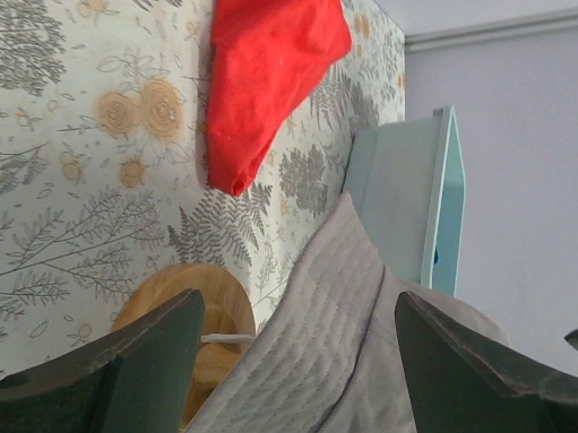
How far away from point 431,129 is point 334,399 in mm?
488

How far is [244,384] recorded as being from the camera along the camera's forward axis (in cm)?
16.7

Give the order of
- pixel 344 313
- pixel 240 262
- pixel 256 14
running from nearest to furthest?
pixel 344 313 < pixel 256 14 < pixel 240 262

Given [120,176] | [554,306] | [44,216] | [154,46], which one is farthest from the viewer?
[554,306]

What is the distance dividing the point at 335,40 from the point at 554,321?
773mm

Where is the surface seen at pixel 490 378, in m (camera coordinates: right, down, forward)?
(0.035, 0.028, 0.074)

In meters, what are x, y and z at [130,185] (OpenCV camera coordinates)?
(-0.107, -0.020, 0.305)

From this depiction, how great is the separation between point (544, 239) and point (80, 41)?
0.934m

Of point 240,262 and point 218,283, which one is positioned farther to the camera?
point 240,262

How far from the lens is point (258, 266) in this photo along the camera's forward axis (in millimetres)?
446

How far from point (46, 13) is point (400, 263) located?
0.411 meters

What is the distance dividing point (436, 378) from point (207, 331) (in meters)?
0.254

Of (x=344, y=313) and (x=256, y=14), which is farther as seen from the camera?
(x=256, y=14)

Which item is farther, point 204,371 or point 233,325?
point 233,325

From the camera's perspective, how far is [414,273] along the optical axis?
500 millimetres

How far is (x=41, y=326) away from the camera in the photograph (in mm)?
248

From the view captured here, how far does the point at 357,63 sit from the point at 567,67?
477mm

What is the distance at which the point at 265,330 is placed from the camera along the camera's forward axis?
0.543 feet

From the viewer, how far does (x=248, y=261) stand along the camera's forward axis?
429 millimetres

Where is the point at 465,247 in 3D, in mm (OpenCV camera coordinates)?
(403, 70, 984)

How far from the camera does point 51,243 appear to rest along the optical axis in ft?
0.836

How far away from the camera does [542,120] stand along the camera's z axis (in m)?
0.887

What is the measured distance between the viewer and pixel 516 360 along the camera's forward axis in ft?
0.277
